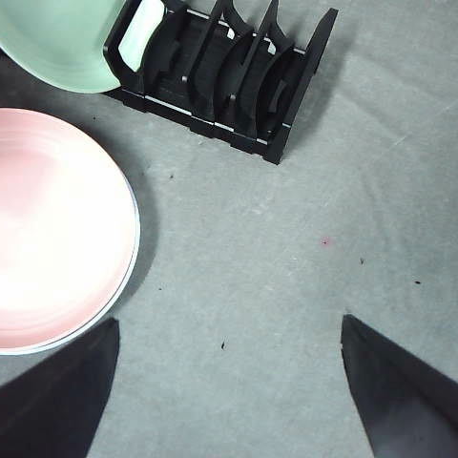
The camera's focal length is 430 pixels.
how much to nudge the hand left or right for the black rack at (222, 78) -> left 6 mm
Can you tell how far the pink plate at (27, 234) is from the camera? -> around 392 mm
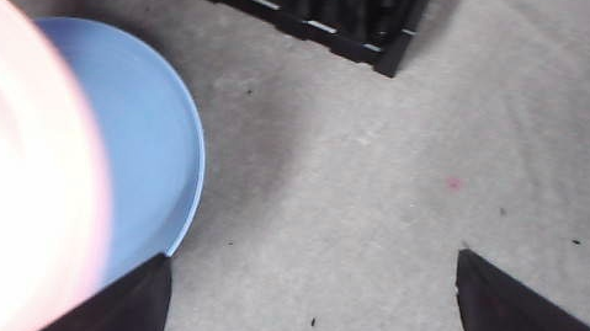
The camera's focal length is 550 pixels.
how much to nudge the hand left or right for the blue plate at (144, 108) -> left 116 mm
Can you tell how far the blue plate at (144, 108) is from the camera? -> around 384 mm
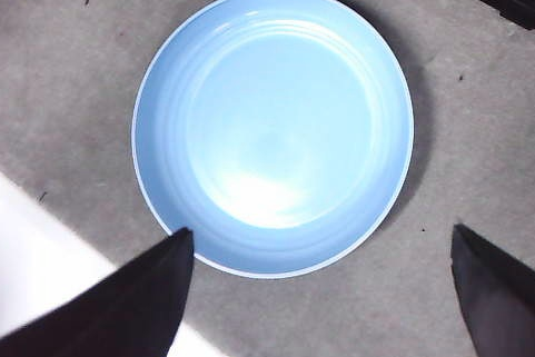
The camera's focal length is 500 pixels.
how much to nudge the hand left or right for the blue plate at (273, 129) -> left 35 mm
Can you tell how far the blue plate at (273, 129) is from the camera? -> around 364 mm
